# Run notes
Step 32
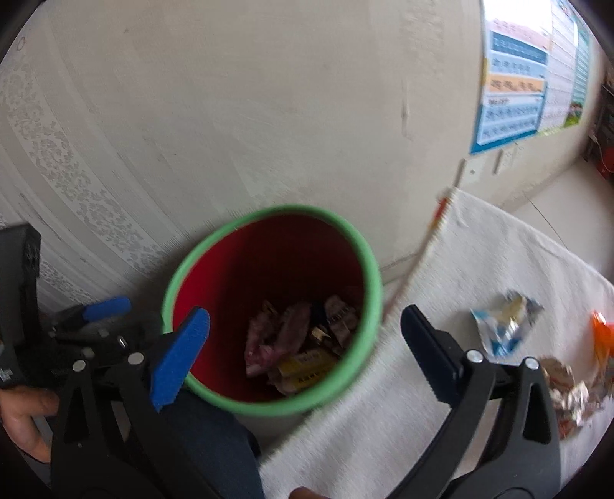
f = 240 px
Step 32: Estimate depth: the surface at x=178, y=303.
25.4 cm
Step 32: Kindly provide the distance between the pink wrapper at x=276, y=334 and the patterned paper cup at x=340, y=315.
11.9 cm
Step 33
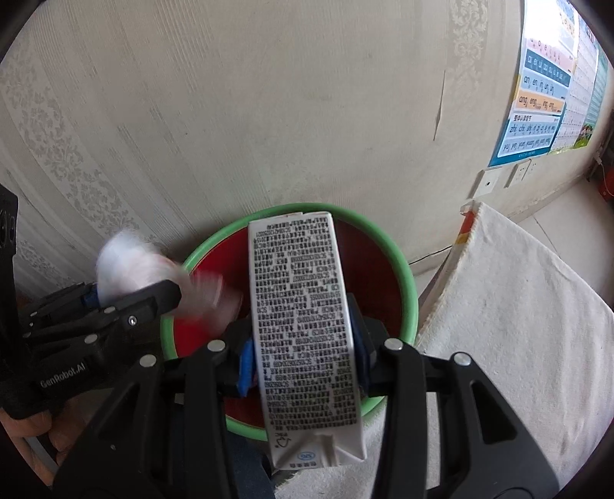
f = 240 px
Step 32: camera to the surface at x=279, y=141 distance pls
28.0 cm
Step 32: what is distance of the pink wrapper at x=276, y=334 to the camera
39.8 cm
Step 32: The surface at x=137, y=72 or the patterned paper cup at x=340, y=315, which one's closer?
the surface at x=137, y=72
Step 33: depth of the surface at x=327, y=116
23.5 cm
